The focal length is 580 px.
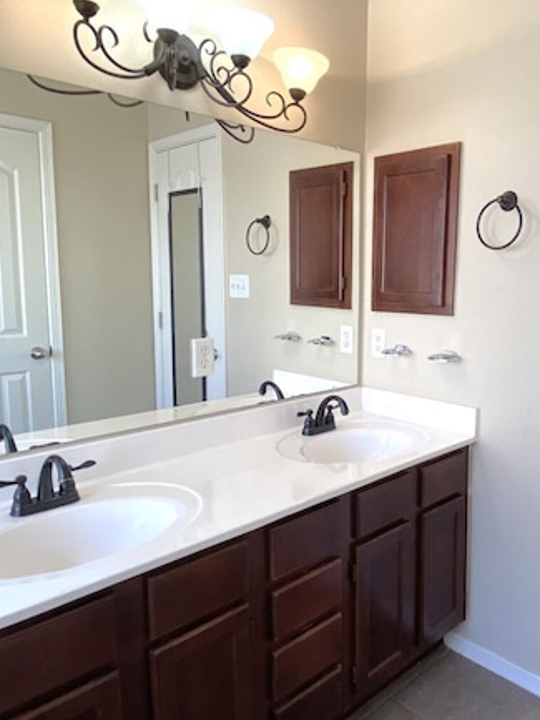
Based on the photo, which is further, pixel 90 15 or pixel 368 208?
pixel 368 208

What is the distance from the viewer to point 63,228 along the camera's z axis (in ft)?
5.48

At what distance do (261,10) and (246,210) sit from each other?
2.04 ft

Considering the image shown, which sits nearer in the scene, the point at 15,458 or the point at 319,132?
the point at 15,458

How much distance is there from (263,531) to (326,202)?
4.20 feet

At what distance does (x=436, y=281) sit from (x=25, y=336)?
1286 millimetres

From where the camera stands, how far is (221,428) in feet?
6.43

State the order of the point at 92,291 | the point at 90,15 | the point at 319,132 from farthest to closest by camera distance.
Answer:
the point at 319,132, the point at 92,291, the point at 90,15

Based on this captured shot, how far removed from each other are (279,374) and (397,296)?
53cm

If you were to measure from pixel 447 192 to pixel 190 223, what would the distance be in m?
0.87

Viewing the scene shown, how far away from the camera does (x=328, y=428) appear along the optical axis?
6.90 ft

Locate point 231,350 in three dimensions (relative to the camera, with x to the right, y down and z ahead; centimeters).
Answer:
(-11, -3, 206)

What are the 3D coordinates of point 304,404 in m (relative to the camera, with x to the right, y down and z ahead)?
(0.15, 0.17, 2.19)

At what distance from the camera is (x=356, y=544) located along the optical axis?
1674mm

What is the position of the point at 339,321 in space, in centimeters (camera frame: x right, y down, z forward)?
(29, -15, 227)

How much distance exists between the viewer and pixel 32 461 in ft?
5.26

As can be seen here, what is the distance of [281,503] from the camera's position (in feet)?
4.93

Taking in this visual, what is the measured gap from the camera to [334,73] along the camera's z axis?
208 cm

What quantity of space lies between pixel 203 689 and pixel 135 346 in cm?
95

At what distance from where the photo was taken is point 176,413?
1902 millimetres

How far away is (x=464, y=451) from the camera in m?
1.96

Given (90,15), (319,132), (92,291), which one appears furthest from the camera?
(319,132)

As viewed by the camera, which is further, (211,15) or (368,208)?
(368,208)
